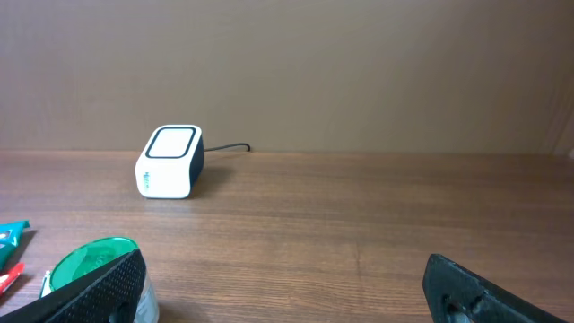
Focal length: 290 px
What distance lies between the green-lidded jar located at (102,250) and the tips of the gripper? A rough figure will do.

22 centimeters

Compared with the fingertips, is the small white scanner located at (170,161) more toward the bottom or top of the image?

top

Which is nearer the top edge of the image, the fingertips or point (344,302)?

the fingertips

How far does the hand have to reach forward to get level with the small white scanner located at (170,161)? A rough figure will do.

35 centimeters

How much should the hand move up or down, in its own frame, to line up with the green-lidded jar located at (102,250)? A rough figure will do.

down 10 centimeters

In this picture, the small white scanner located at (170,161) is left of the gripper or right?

left

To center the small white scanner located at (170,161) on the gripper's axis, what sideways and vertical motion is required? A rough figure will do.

left 18 centimeters / down 12 centimeters

